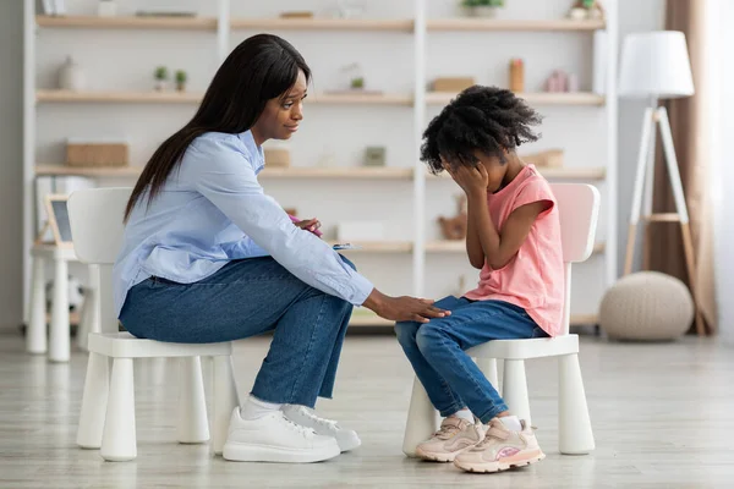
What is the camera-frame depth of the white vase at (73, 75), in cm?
1064.3
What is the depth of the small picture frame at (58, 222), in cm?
869.4
